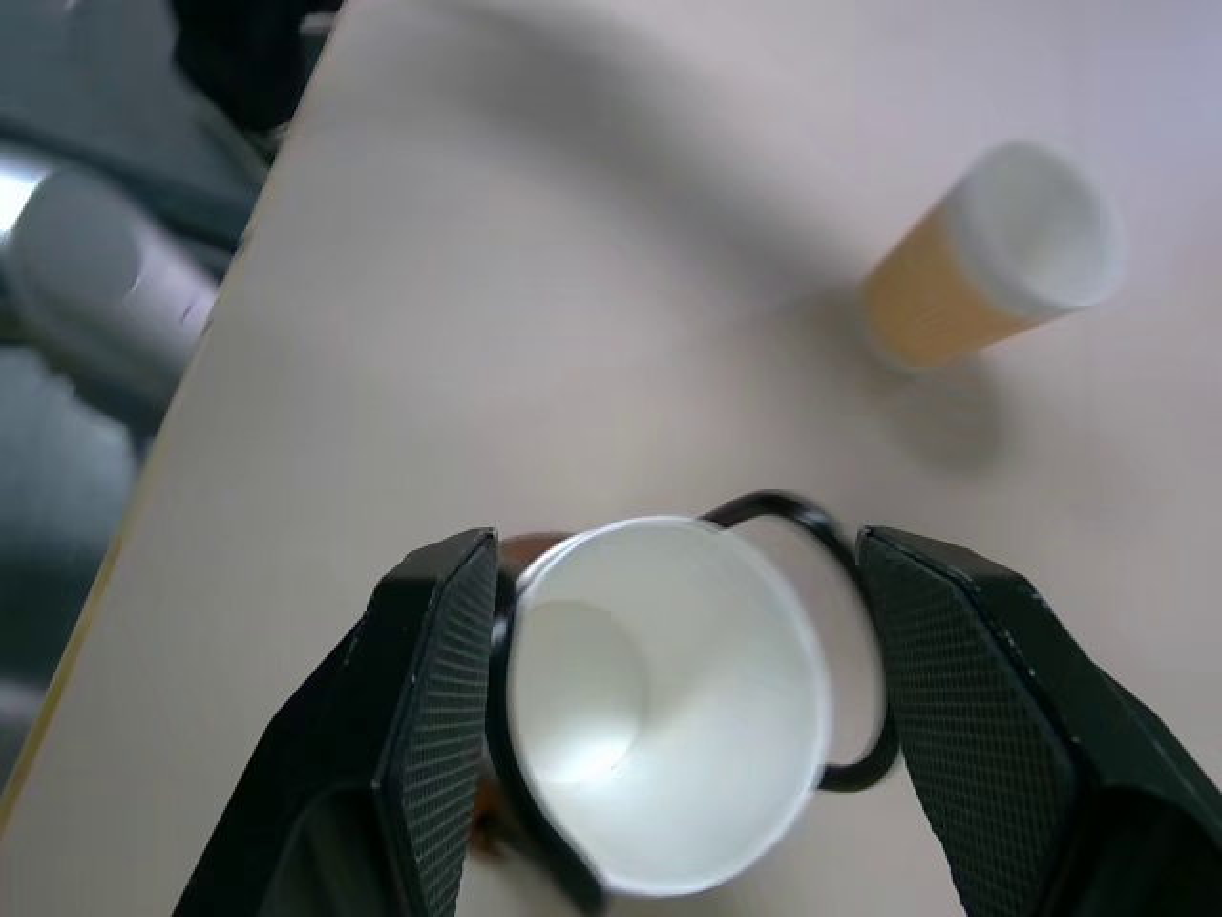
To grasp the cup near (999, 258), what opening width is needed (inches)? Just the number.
2.5
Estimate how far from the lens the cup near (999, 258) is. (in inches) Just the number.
10.9
